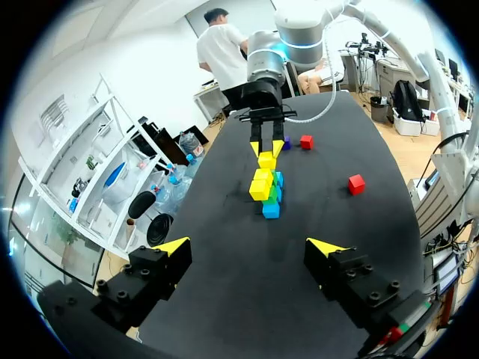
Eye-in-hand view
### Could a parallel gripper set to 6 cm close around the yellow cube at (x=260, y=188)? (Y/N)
Y

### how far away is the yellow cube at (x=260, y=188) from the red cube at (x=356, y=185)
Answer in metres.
0.211 m

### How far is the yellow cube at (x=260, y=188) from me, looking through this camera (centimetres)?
30.4 cm

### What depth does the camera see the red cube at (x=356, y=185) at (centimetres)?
27.9 cm

